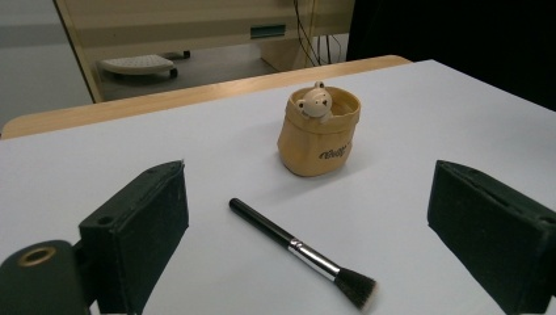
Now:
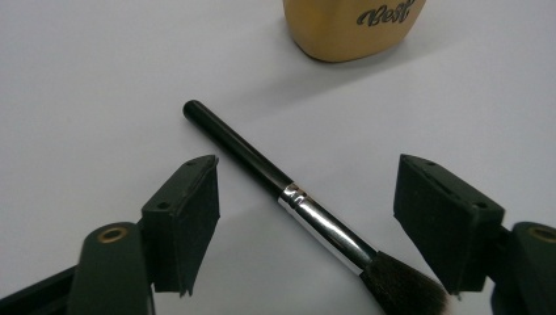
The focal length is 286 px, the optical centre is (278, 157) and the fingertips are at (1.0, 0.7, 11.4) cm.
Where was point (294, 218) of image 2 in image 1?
[297, 256]
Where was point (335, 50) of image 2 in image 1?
[308, 170]
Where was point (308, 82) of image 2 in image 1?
[295, 187]
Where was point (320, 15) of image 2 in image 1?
[300, 153]
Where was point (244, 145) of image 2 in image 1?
[266, 220]
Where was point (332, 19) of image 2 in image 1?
[306, 155]
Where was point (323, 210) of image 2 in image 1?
[312, 250]
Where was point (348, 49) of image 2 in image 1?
[315, 170]
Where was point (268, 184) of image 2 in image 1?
[281, 239]
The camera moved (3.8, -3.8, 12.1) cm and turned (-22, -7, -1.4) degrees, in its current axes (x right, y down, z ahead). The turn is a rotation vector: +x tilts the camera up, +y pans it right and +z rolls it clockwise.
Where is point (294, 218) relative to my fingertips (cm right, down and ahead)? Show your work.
Match in image 1: (297, 256)
Lens distortion: small
Corrected for the turn = (297, 256) rotated by (22, 7, 1.4) degrees = (330, 144)
Parallax in y = 144 − 218 = -74 px
Pixels from centre = 144 − 157 = -13 px
Depth = (focal length × move down − pixels from centre × move ahead) ÷ parallax = (286 × (-3.8) − (-13) × 12.1) ÷ (-74) = (-1086.8 − (-157.3)) ÷ (-74) = -929.5 ÷ (-74) = 12.6 cm
Right of the camera = (x − centre x) × depth ÷ focal length = (294 − 278) × 12.6 ÷ 286 = 0.7 cm
Down from the camera = (y − centre y) × depth ÷ focal length = (218 − 157) × 12.6 ÷ 286 = 2.7 cm
From the fingertips = (right, down, depth) − fingertips = (0.7, 2.7, 12.6) − (1.0, 0.7, 11.4) = (-0.3, 2.0, 1.2) cm
Between the fingers? no
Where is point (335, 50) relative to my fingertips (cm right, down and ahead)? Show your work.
Match in image 1: (308, 170)
Lens distortion: small, but there's too little parallax to triangulate reliably
Depth ≈ 16.6 cm
Right of the camera = (x − centre x) × depth ÷ focal length = (335 − 278) × 16.6 ÷ 286 = 3.3 cm
Down from the camera = (y − centre y) × depth ÷ focal length = (50 − 157) × 16.6 ÷ 286 = -6.2 cm
From the fingertips = (right, down, depth) − fingertips = (3.3, -6.2, 16.6) − (1.0, 0.7, 11.4) = (2.3, -6.9, 5.2) cm
Between the fingers? no
